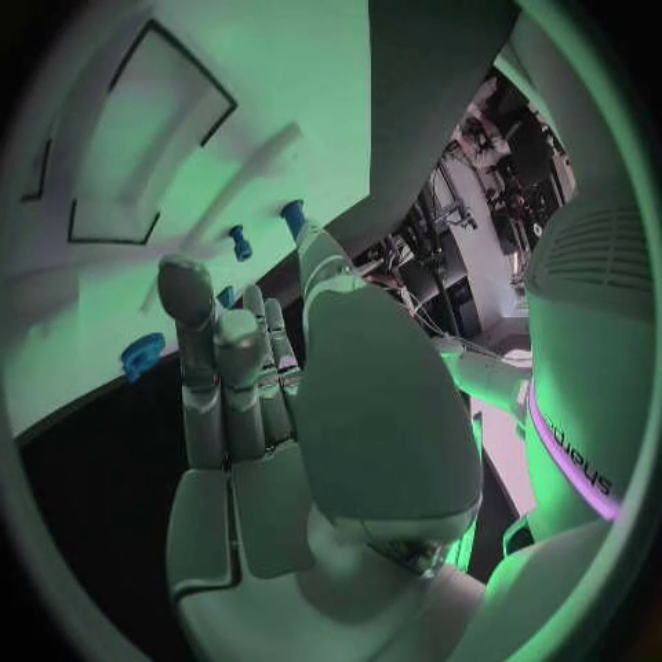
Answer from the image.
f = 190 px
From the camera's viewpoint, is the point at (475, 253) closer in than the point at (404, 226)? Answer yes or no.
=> No
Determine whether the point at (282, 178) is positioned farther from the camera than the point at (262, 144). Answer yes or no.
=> Yes
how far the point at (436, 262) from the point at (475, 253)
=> ~2.592 metres
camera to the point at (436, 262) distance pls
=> ~0.552 metres
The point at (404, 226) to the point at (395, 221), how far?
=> ~0.132 metres
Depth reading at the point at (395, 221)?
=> ~0.475 metres
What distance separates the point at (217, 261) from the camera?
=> ~0.147 metres
